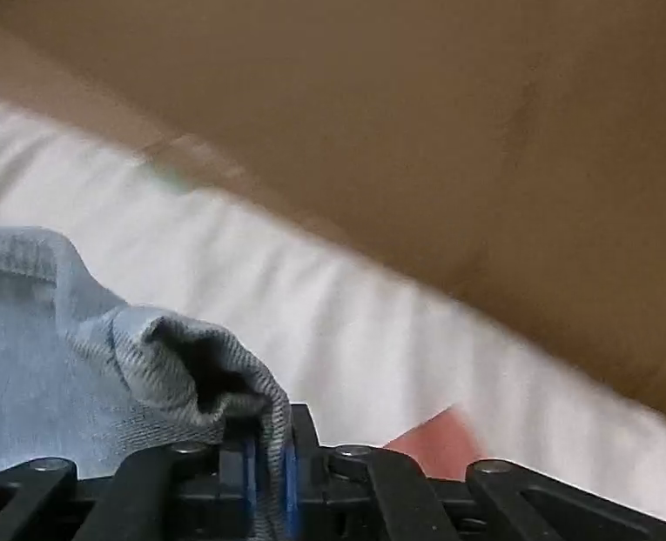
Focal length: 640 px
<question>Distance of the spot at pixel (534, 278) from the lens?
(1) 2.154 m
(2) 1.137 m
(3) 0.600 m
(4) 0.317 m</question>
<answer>(4)</answer>
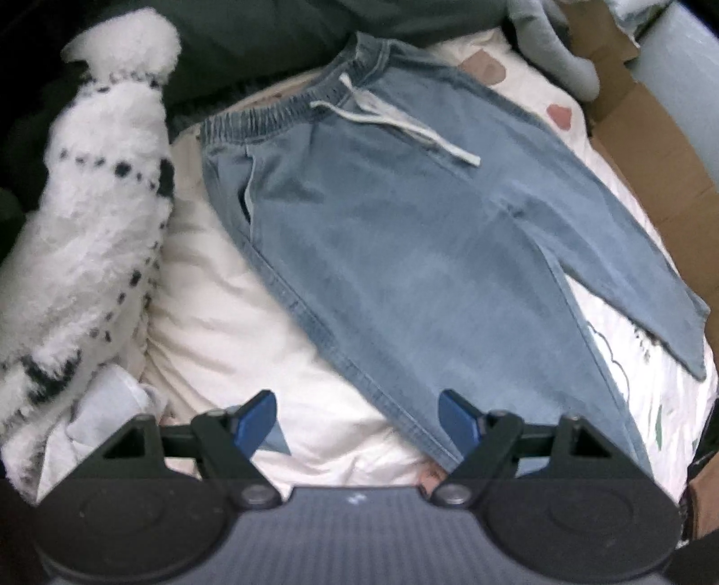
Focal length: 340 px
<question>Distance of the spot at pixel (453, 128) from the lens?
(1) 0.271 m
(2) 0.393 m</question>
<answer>(2)</answer>
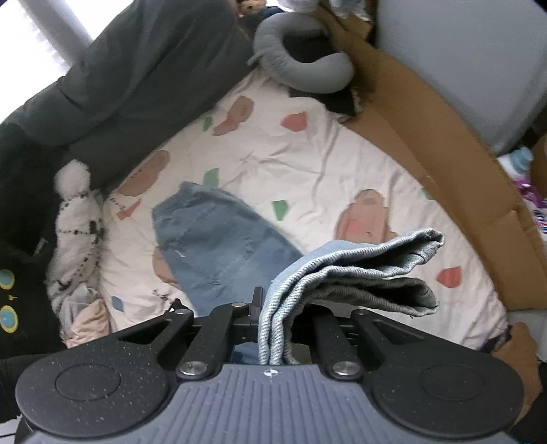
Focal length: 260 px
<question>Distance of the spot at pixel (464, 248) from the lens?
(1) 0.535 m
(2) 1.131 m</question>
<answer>(1)</answer>
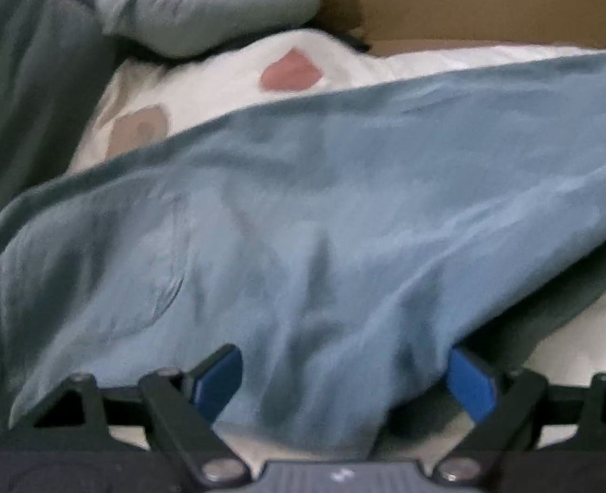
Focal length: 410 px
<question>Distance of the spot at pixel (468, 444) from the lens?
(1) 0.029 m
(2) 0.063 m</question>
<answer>(2)</answer>
